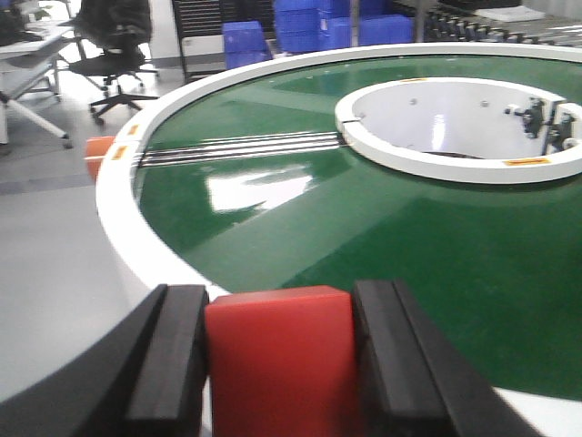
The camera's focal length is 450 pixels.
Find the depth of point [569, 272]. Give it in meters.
0.616 m
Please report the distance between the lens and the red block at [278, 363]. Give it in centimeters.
10.8 cm
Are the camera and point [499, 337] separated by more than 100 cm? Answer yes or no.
No
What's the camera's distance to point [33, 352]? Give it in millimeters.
1625 mm
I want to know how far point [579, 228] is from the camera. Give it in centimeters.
70.5 cm
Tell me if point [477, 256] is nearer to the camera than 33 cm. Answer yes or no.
No
